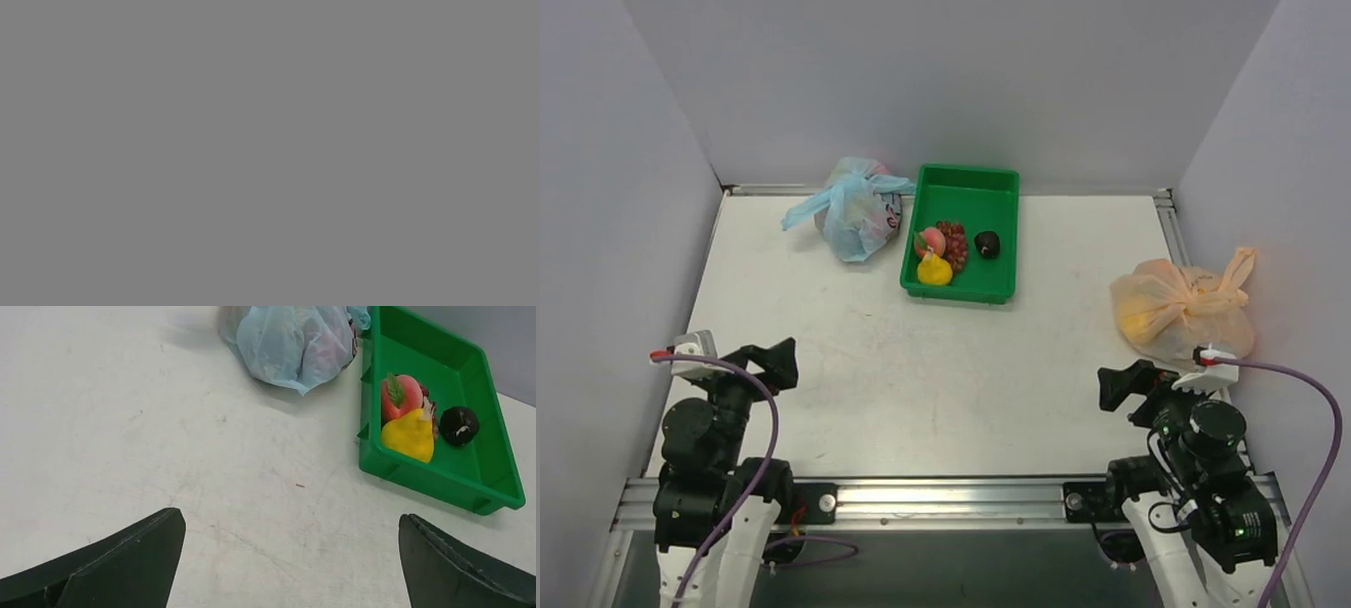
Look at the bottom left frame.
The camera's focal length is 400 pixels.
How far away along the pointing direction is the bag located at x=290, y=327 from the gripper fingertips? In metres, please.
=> 0.378 m
